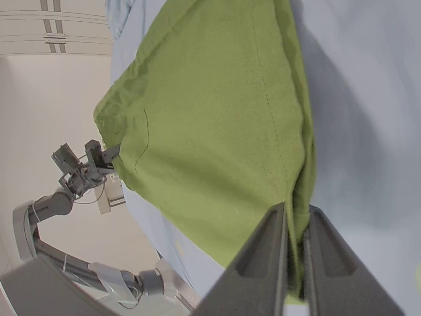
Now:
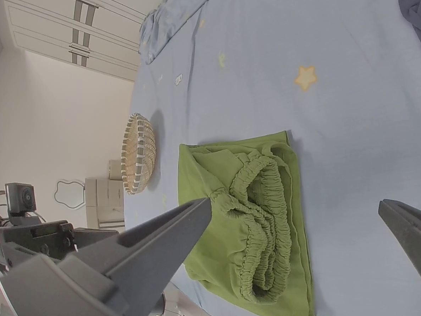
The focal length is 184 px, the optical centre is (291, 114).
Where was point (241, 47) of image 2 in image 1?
hidden
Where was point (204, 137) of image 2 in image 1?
hidden
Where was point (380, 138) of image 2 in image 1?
[352, 155]
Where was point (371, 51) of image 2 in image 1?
out of view
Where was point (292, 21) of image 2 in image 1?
out of view
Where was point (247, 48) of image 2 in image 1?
hidden
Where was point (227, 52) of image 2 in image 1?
hidden
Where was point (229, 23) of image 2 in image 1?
out of view
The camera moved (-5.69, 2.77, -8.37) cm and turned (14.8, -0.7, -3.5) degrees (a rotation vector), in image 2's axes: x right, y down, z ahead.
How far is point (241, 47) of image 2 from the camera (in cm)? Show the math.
In image 1: hidden, so can't triangulate
Depth ≈ 34.4 cm
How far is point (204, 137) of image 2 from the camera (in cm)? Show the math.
In image 1: hidden, so can't triangulate
Depth ≈ 35.5 cm
